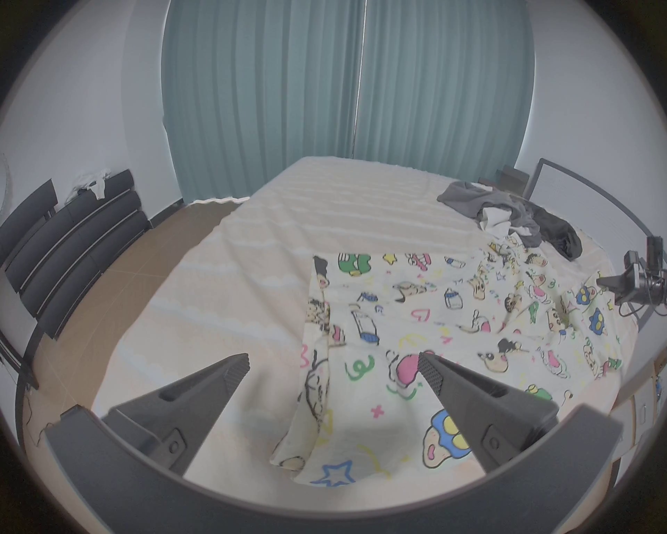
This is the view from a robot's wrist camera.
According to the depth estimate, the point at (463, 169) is 128.0 cm from the camera.
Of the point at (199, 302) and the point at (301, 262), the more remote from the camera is the point at (301, 262).
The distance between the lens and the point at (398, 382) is 11.5 cm.
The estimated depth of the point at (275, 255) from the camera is 27.1 cm.
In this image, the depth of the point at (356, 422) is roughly 9.5 cm.
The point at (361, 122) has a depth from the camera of 111.5 cm.
